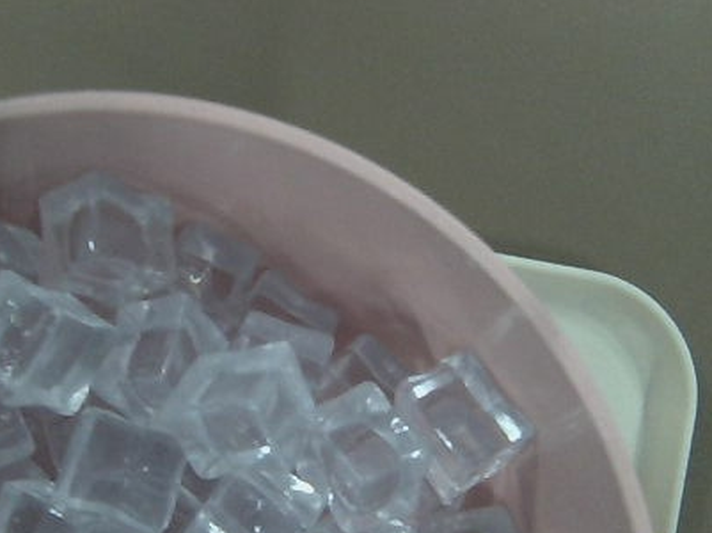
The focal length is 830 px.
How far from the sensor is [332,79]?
255 mm

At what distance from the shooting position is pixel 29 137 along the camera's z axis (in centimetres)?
15.3

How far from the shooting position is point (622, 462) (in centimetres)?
15.0

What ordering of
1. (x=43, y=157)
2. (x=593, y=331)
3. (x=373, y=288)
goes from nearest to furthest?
(x=43, y=157), (x=373, y=288), (x=593, y=331)

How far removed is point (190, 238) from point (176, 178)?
0.74 inches

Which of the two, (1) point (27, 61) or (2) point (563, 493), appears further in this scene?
(1) point (27, 61)

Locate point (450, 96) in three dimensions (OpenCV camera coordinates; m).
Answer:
(0.028, -0.051, 0.257)

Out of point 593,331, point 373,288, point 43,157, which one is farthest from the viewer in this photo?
point 593,331

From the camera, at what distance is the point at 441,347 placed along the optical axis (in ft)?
0.615

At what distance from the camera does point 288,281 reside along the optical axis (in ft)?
0.664

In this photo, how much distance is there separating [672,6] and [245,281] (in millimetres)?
161

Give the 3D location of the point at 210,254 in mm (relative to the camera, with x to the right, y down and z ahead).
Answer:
(-34, -3, 192)

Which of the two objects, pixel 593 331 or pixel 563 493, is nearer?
pixel 563 493

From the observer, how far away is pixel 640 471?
245mm

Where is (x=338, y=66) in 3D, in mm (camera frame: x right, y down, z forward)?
(-6, -60, 256)

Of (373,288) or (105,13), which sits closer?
(373,288)

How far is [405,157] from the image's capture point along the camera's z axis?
0.254 metres

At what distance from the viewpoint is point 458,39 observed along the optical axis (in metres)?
0.259

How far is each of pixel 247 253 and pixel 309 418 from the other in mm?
44

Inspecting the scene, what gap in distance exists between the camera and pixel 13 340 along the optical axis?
0.168 metres

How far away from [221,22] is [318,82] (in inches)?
1.38

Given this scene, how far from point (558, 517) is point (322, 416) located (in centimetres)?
5.4

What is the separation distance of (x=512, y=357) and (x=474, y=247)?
0.026m
